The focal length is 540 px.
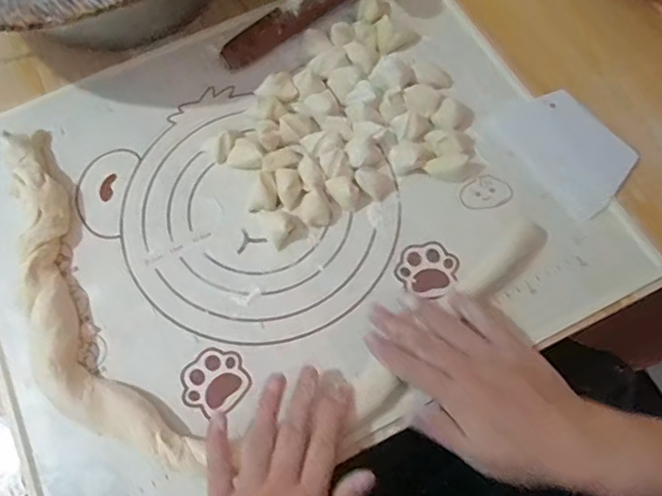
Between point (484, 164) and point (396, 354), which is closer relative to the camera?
point (396, 354)

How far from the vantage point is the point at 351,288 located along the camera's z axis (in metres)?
0.431

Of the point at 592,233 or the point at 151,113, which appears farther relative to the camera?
the point at 151,113

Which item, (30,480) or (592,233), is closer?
(30,480)

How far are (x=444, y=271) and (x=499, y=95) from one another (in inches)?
7.11

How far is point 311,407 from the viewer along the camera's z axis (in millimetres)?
370

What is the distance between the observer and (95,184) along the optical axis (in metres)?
0.472

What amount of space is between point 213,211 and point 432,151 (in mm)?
194

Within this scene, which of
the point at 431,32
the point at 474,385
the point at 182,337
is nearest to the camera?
the point at 474,385

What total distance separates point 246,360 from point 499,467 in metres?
0.191

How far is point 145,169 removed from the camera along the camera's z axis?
0.477 m

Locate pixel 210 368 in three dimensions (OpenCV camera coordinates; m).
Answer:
(-0.092, 0.092, 0.410)

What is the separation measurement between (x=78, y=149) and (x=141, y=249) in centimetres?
12.3

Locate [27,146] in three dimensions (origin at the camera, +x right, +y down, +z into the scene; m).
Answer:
(-0.266, -0.089, 0.467)

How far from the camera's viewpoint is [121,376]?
16.11 inches

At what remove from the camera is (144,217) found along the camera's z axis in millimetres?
457

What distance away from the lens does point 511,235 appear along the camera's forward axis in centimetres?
44.9

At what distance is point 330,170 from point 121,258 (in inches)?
7.40

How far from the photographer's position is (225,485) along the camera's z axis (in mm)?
352

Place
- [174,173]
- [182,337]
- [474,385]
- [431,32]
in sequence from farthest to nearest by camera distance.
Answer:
[431,32]
[174,173]
[182,337]
[474,385]

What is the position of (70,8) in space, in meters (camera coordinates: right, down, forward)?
(-0.184, -0.169, 0.379)

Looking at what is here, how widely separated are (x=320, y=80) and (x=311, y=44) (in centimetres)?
4.0

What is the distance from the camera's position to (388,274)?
438 mm
